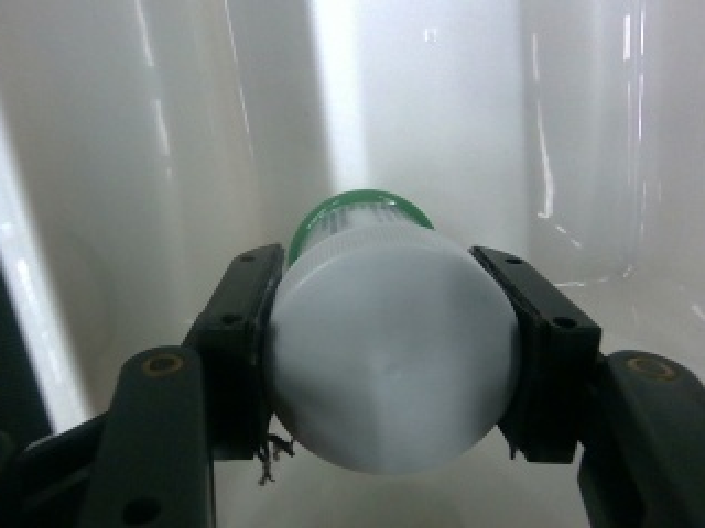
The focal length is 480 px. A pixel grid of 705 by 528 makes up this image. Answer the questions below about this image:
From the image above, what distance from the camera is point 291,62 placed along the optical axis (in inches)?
7.10

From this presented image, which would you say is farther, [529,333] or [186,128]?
[186,128]

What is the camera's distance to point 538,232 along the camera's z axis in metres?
0.200

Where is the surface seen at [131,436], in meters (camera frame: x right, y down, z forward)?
(-0.027, 0.021, 0.056)

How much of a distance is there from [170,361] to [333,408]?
0.028 meters

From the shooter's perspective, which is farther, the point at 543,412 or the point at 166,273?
the point at 166,273

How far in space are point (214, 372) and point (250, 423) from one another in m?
0.011

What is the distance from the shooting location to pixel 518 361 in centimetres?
8.2

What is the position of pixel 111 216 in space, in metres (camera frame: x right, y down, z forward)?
(-0.101, -0.020, 0.194)

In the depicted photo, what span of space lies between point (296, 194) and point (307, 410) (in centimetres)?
12.6

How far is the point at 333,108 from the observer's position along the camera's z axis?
18.5 centimetres

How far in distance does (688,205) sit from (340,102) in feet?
0.477

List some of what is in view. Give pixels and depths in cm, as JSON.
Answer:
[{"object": "white bottle", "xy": [391, 368], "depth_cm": 7.9}]

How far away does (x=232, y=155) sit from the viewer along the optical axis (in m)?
0.189

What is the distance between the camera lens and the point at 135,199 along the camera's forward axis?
19.2 centimetres

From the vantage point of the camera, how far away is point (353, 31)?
0.178 meters

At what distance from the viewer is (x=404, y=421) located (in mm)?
81

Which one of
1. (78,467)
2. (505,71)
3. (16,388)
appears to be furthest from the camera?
(16,388)
